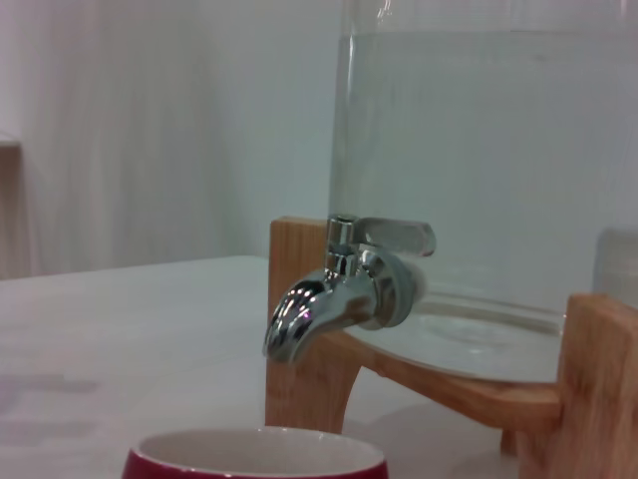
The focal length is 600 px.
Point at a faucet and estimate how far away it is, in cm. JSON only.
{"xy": [334, 299], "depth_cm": 23.0}
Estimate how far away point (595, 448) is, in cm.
21.2
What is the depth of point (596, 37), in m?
0.213
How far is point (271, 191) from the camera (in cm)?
75.8
